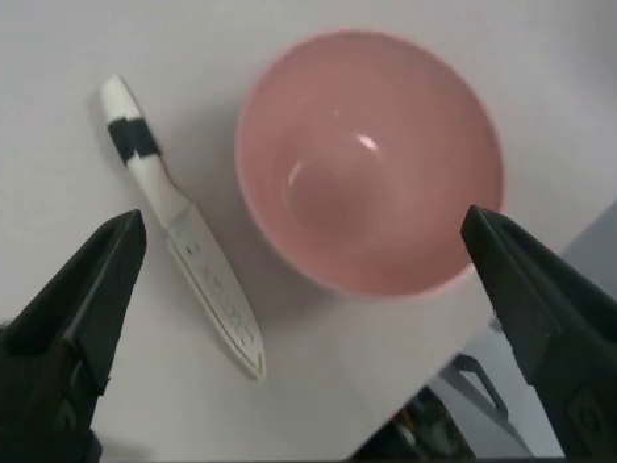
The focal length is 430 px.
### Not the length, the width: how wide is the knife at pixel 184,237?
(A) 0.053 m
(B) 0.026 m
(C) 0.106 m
B

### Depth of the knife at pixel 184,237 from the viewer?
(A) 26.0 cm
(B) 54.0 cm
A

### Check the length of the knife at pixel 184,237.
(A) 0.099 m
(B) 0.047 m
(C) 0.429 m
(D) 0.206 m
D

